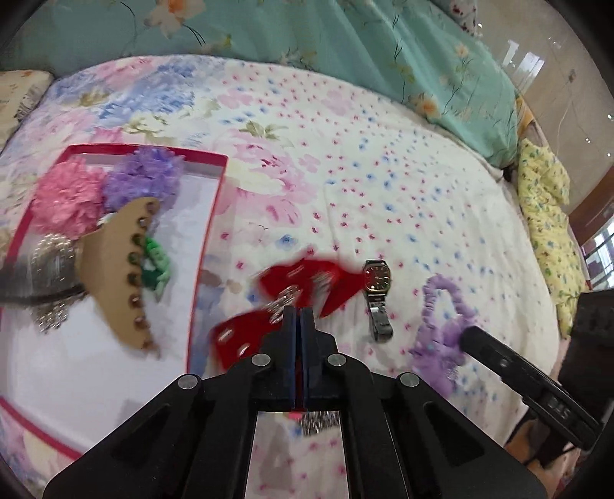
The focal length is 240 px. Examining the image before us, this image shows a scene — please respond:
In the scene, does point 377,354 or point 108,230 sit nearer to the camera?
point 108,230

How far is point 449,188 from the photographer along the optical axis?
355mm

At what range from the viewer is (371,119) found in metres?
0.391

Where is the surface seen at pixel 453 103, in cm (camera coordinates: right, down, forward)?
(42.4, -40.4, 43.7)

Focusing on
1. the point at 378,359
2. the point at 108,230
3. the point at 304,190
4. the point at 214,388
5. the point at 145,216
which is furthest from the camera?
the point at 304,190

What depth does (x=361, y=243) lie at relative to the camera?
253 millimetres

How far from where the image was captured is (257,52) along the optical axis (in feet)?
1.004

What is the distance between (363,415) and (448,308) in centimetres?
23.0

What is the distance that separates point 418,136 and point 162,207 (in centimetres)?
51.0

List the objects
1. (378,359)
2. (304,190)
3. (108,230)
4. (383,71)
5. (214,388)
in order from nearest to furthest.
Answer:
(214,388)
(108,230)
(378,359)
(304,190)
(383,71)

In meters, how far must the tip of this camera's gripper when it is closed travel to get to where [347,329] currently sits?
0.099

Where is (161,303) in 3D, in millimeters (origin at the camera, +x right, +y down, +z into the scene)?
(-105, 39, 161)

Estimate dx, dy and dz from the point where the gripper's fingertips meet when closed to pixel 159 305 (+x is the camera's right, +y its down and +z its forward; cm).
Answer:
(-10.6, 0.6, 2.9)

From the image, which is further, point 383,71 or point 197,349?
point 383,71

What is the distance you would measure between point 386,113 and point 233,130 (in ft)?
1.115

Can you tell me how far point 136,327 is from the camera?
0.411 feet

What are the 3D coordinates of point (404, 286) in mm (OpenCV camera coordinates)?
(115, 35, 231)

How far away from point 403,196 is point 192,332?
0.310 metres

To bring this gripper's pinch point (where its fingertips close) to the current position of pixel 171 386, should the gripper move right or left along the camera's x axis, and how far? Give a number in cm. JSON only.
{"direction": "left", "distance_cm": 4.1}

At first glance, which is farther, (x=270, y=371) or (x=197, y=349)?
(x=197, y=349)

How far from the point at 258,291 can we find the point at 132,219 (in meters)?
0.119

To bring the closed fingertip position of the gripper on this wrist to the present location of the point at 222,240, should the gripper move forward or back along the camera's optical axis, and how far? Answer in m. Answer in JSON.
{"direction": "forward", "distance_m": 0.073}

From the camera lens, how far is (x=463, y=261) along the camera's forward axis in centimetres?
27.2

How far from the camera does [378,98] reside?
0.407 meters

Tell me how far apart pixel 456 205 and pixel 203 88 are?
1.513ft

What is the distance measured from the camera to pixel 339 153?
12.96 inches

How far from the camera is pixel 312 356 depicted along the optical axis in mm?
83
